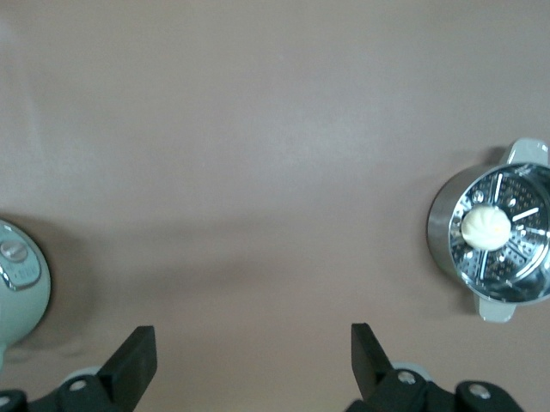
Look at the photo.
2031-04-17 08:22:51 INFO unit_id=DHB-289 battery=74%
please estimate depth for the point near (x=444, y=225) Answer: Roughly 21.9 inches
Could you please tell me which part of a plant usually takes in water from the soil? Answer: The roots.
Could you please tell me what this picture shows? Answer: It shows a plain beige surface seen from above, with a metal pot with a see-through lid on the right, part of a pale green rounded object on the left, and black gripper fingers at the bottom edge.
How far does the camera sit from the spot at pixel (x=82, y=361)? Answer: Roughly 24.9 inches
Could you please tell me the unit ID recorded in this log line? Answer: The unit ID is DHB-289.
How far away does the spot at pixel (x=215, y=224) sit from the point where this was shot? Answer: Roughly 24.0 inches
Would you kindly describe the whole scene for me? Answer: The camera looks down on a mostly empty, smooth beige surface with soft shadows. On the right is a shiny metal pot with pale handles and a clear lid topped by a cream knob, while a pale green rounded object with a handle-like piece on top is partly in view on the left. Two black gripper fingers reach in from the bottom edge.
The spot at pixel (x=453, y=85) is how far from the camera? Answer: Roughly 22.8 inches
